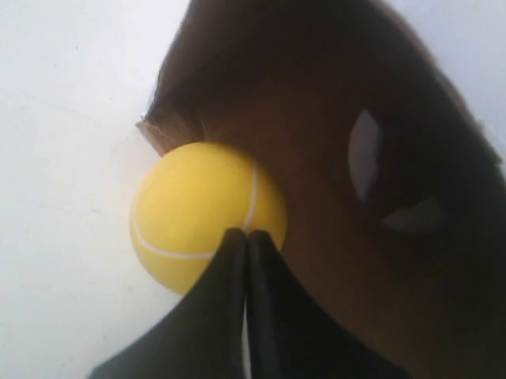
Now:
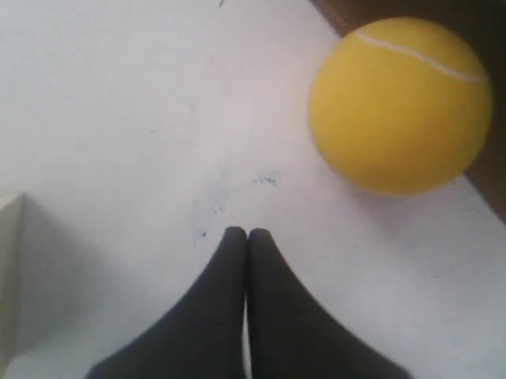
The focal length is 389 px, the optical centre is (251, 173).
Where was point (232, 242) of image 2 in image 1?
on the gripper
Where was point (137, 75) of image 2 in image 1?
[68, 305]
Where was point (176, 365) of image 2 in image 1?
on the gripper
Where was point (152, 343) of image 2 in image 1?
on the gripper
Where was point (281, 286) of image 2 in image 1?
on the gripper
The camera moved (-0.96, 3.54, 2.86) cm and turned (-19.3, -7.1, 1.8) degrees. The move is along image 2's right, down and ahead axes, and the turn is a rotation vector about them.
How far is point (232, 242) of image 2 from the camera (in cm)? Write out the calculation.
In image 1: it moves with the camera, so can't triangulate
Estimated depth ≈ 11.1 cm
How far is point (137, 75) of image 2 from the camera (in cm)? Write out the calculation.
In image 1: (68, 305)
Lens distortion: small
Without the rotation = (68, 305) rotated by (19.3, 7.1, -1.8) degrees = (134, 171)
Parallax in y = 171 - 75 = 96 px
Pixels from centre = 171 - 173 = -2 px
Depth = (focal length × move down - pixels from centre × move ahead) / parallax = (389 × 3.54 - (-2) × 2.86) / 96 = (1377.06 - (-5.72)) / 96 = 1382.78 / 96 = 14.4 cm
